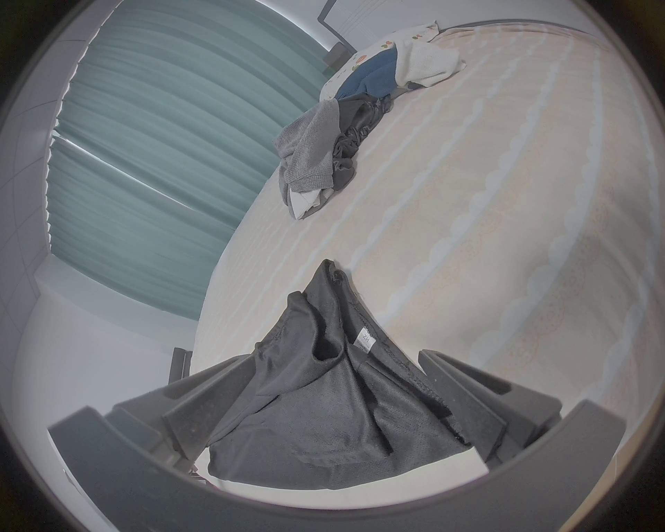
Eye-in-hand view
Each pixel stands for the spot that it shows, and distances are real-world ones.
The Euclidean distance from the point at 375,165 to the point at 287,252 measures 230 mm.
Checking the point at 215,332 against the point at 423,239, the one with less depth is the point at 423,239.
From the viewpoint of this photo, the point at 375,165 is 258 mm away.
